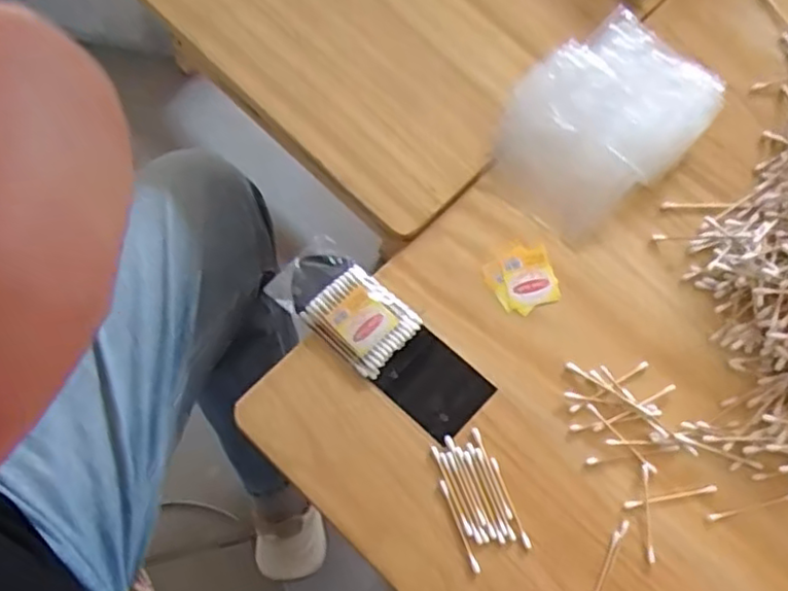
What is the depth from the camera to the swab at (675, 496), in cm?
50.6
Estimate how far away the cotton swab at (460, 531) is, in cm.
50.5
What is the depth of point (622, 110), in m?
0.535
